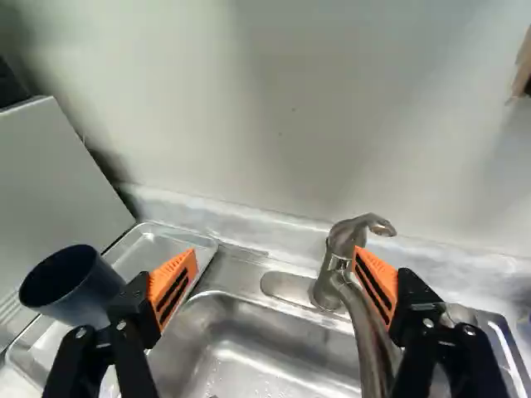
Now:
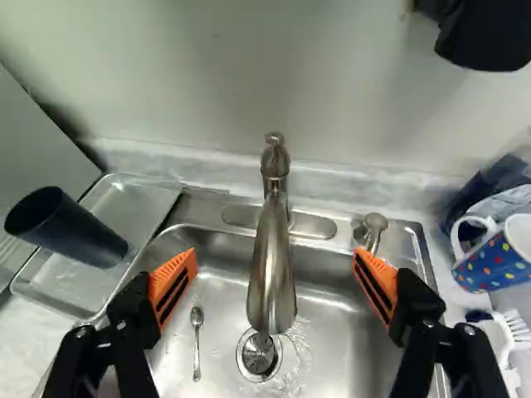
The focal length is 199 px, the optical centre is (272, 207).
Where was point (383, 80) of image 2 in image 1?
[476, 158]
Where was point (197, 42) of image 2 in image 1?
[270, 109]
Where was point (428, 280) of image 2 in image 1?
[526, 397]
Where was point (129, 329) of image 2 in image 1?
on the gripper
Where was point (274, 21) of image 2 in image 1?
[360, 96]
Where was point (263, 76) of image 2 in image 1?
[334, 145]
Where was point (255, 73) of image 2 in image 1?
[327, 141]
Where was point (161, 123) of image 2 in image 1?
[209, 178]
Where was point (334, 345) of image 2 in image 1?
out of view
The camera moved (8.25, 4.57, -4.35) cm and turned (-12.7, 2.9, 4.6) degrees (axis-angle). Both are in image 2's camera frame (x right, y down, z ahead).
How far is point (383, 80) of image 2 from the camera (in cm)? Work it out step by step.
In image 1: (476, 158)
Lens distortion: too large to triangulate
Depth by eye ~ 28.4 cm
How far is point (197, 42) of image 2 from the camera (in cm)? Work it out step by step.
In image 1: (270, 109)
Lens distortion: small
Corrected for the turn = (270, 109) rotated by (12.7, -2.9, -4.6) degrees = (248, 47)
Disparity in x = 248 - 197 = 51 px
Pixels from centre = 248 - 272 = -24 px
Depth = (focal length * move right - pixels from centre * move ahead) / disparity = (199 * 8.25 - (-24) * (-4.35)) / 51 = (1641.75 - 104.4) / 51 = 1537.35 / 51 = 30.1 cm
